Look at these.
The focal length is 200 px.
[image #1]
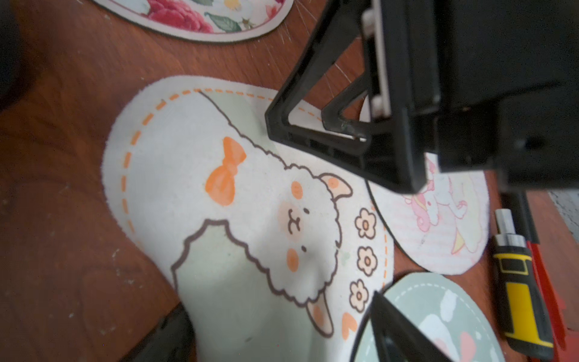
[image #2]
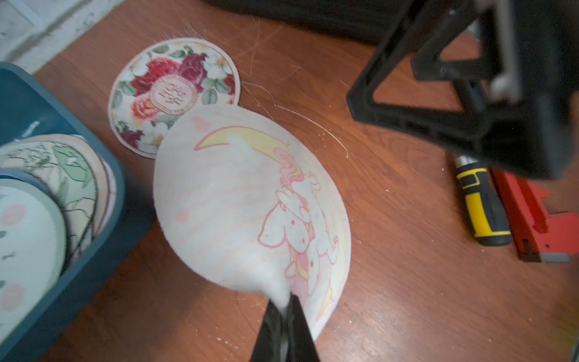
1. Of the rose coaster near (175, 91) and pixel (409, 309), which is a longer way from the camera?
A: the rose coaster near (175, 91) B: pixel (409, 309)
A
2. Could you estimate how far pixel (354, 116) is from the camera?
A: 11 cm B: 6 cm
A
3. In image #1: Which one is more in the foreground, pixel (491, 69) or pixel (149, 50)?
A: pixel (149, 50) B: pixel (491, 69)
B
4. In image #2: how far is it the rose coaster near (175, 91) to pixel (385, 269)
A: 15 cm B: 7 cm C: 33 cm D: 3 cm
C
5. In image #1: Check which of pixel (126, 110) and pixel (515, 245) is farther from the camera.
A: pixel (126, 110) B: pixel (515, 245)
B
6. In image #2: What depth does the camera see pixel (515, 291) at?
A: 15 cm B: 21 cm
B
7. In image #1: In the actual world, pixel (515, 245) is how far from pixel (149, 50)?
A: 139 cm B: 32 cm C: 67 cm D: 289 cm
B
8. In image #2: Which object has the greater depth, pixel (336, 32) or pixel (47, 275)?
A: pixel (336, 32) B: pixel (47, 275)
A
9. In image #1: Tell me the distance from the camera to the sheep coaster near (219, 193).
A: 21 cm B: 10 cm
B
